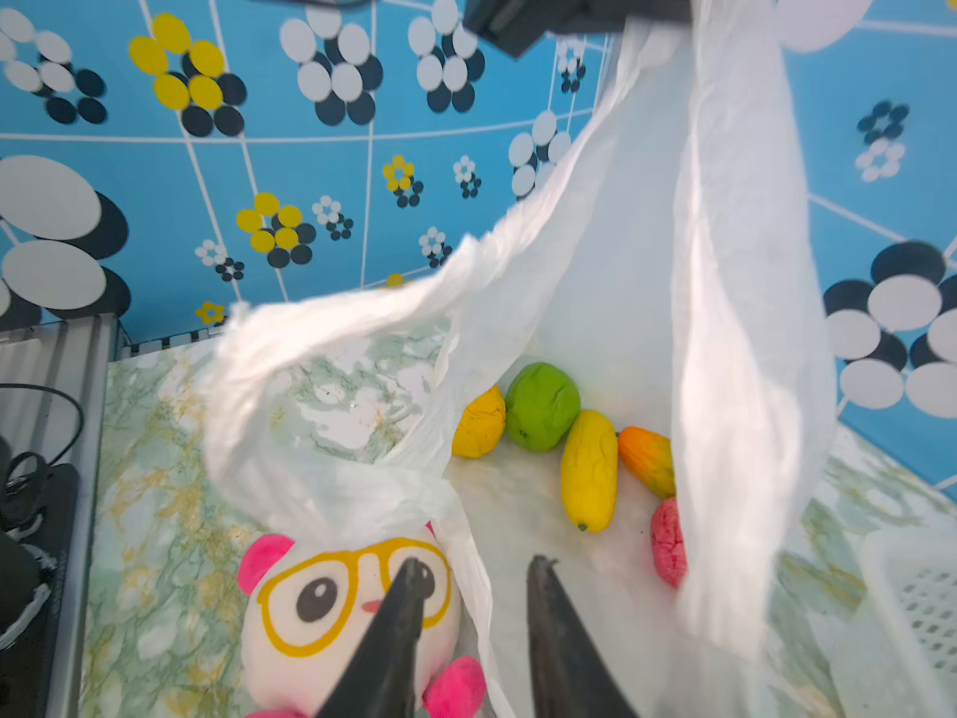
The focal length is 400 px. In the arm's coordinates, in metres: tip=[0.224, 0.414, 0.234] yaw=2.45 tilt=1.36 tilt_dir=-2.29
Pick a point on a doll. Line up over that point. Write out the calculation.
Doll: at (340, 609)
Spot straight below the gripper: below the picture
Gap right in the picture ~ -0.051 m
Gap up in the picture ~ 0.042 m
Picture right, in the arm's axes = (cos(yaw), sin(yaw)) = (cos(2.45), sin(2.45)) = (-0.770, 0.638)
Picture up, in the arm's axes = (-sin(yaw), cos(yaw)) = (-0.638, -0.770)
Move = gap right * picture right + gap up * picture up = -0.051 * (-0.770, 0.638) + 0.042 * (-0.638, -0.770) = (0.012, -0.065) m
Target = tip + move = (0.224, 0.414) + (0.012, -0.065) = (0.236, 0.349) m
Distance to move = sqrt(0.012**2 + (-0.065)**2) = 0.066 m
Lined up before moving (within 0.02 m)? 0.066 >= 0.02, so no
